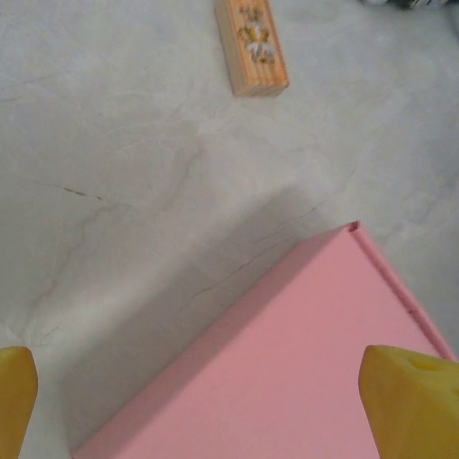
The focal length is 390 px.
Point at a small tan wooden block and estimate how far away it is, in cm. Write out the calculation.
Pixel: (255, 64)
Opposite edges: (224, 49), (277, 37)
Size in pixels = √((277 - 224)² + (49 - 37)²) = 54 px
Real size ≈ 3.1 cm
Distance from the camera = focal length × real size / size in pixels = 390 × 3.1 / 54 = 22.4 cm
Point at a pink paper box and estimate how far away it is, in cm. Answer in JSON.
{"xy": [262, 388], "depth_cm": 15.0}
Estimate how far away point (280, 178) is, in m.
0.222
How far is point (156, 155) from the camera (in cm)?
19.8
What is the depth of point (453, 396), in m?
0.066
